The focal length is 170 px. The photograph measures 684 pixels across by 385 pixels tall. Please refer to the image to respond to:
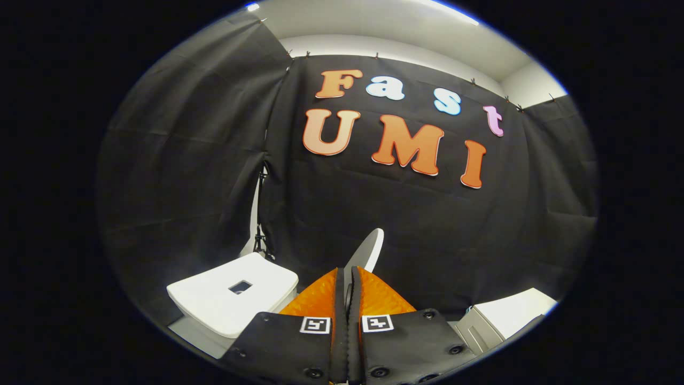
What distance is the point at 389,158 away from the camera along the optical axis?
874 mm

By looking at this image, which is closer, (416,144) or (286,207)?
(416,144)

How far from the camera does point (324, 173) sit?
96.6 centimetres

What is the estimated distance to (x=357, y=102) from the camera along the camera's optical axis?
87.3 cm

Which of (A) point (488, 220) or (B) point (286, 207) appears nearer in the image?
(A) point (488, 220)

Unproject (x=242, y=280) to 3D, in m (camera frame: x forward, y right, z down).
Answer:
(0.379, -0.311, 0.294)

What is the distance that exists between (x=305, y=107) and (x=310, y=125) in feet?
0.531

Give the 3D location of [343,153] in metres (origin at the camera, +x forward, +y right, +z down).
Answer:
(0.927, -0.020, -0.264)

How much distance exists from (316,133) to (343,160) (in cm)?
25.3

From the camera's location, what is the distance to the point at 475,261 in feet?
2.604

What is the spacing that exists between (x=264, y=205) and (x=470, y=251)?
142.6 cm

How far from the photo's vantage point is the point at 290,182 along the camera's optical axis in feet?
3.457

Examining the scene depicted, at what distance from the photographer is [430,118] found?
2.637ft

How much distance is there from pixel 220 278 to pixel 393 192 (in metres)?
0.873

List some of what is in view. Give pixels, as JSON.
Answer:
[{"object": "white wall", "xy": [384, 47]}, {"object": "lit ceiling", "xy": [373, 15]}]

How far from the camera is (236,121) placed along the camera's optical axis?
693 millimetres

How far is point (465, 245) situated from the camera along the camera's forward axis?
2.663 feet
